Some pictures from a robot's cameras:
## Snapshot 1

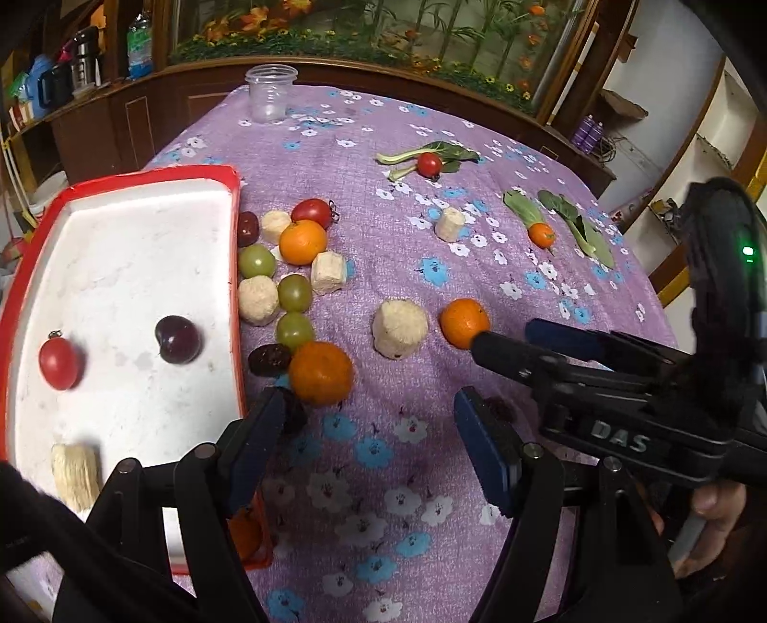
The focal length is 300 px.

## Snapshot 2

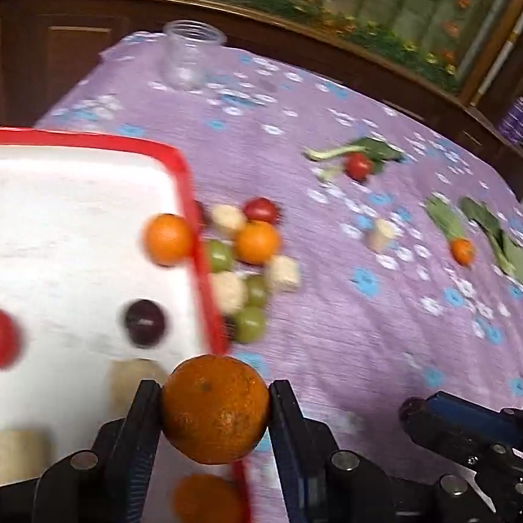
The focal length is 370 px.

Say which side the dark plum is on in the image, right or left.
left

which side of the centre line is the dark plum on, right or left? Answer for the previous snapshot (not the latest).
left

